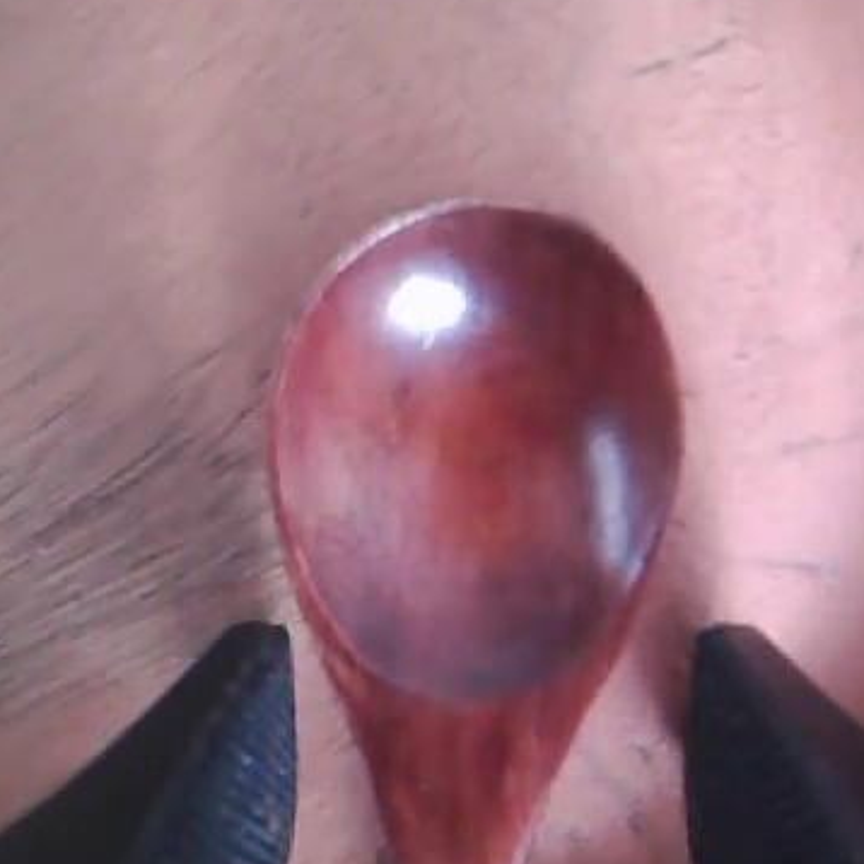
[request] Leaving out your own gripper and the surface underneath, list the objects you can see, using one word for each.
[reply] Spoon
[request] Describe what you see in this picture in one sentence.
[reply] A glossy reddish-brown wooden spoon lies on a wood-grained surface, with its bowl toward the top and two black gripper fingers on either side near the bottom.
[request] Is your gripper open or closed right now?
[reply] Your gripper is open.
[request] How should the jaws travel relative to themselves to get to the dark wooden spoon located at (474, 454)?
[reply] 0.3 cm to the left, then 2.8 cm up, then 0.1 cm forward
